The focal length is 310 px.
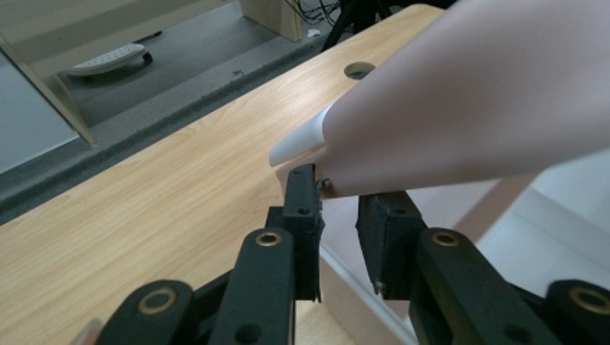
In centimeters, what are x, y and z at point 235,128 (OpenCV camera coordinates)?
(-9.4, -5.9, 42.1)

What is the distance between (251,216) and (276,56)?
151.1 centimetres

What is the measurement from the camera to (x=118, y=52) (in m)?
1.647

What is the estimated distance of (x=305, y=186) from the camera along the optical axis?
9.1 cm

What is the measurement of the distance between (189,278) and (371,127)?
267mm

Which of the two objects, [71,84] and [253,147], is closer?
[253,147]

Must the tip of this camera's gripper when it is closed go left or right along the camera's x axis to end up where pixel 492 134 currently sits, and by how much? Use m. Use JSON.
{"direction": "right", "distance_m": 0.024}

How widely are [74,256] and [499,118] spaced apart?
0.388 meters

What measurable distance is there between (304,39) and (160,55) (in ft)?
2.785

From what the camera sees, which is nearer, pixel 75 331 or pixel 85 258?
pixel 75 331

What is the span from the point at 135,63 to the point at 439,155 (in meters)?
2.083

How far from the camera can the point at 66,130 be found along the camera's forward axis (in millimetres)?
1261

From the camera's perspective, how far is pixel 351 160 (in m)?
0.090

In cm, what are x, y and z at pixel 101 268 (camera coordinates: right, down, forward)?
(-20.1, 9.4, 30.5)

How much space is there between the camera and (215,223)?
0.324 metres

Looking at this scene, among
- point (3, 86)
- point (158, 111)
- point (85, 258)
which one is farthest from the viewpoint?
point (158, 111)

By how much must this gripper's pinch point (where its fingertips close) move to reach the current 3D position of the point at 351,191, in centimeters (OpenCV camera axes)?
(0.5, -0.1, -1.3)

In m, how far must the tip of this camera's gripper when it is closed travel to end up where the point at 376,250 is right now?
0.032

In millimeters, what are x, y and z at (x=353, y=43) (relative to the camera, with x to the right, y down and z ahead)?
(82, -220, 532)

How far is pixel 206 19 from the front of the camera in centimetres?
207.2

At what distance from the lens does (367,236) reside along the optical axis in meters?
0.095

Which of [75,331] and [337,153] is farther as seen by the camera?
[75,331]

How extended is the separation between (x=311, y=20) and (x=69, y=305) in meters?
1.893

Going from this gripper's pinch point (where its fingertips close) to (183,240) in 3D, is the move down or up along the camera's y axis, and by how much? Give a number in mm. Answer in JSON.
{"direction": "down", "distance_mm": 61}

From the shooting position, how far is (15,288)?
30.1cm

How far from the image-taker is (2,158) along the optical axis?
116.9 cm

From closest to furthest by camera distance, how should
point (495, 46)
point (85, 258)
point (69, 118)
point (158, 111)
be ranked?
point (495, 46), point (85, 258), point (69, 118), point (158, 111)
